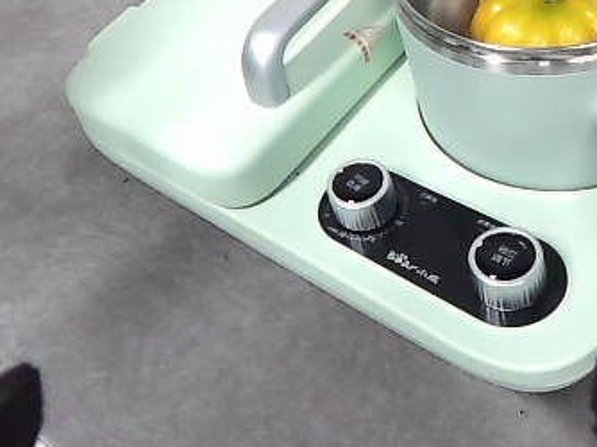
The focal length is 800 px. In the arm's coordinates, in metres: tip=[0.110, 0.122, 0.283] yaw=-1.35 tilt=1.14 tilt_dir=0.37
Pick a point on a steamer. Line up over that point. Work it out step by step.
Steamer: pixel (542, 97)
Spot straight below the gripper: below the image
Offset right in the image ≈ 0.058 m
Offset up in the image ≈ 0.204 m
Image right, in the arm's axes = (cos(yaw), sin(yaw)) = (cos(-1.35), sin(-1.35)) = (0.219, -0.976)
Image up, in the arm's axes = (-sin(yaw), cos(yaw)) = (0.976, 0.219)
Move = offset right × image right + offset up × image up = 0.058 × (0.219, -0.976) + 0.204 × (0.976, 0.219) = (0.212, -0.012) m
Goal = tip + move = (0.110, 0.122) + (0.212, -0.012) = (0.322, 0.110) m
Length of the move = √(0.212² + (-0.012)²) = 0.212 m
Lined up to begin with (within 0.02 m)? 0.212 ≥ 0.02, so no
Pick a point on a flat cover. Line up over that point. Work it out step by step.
Flat cover: pixel (202, 83)
Spot straight below the gripper: below the image
Offset right in the image ≈ -0.117 m
Offset up in the image ≈ 0.296 m
Image right, in the arm's axes = (cos(yaw), sin(yaw)) = (cos(-1.35), sin(-1.35)) = (0.219, -0.976)
Image up, in the arm's axes = (-sin(yaw), cos(yaw)) = (0.976, 0.219)
Move = offset right × image right + offset up × image up = -0.117 × (0.219, -0.976) + 0.296 × (0.976, 0.219) = (0.263, 0.179) m
Goal = tip + move = (0.110, 0.122) + (0.263, 0.179) = (0.373, 0.301) m
Length of the move = √(0.263² + 0.179²) = 0.318 m
Lined up to begin with (within 0.02 m)? 0.318 ≥ 0.02, so no
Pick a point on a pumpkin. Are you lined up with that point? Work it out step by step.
Pumpkin: pixel (553, 0)
Spot straight below the gripper: below the image
Offset right in the image ≈ 0.077 m
Offset up in the image ≈ 0.283 m
Image right, in the arm's axes = (cos(yaw), sin(yaw)) = (cos(-1.35), sin(-1.35)) = (0.219, -0.976)
Image up, in the arm's axes = (-sin(yaw), cos(yaw)) = (0.976, 0.219)
Move = offset right × image right + offset up × image up = 0.077 × (0.219, -0.976) + 0.283 × (0.976, 0.219) = (0.293, -0.013) m
Goal = tip + move = (0.110, 0.122) + (0.293, -0.013) = (0.403, 0.109) m
Length of the move = √(0.293² + (-0.013)²) = 0.293 m
Lined up (within 0.02 m)? 0.293 ≥ 0.02, so no
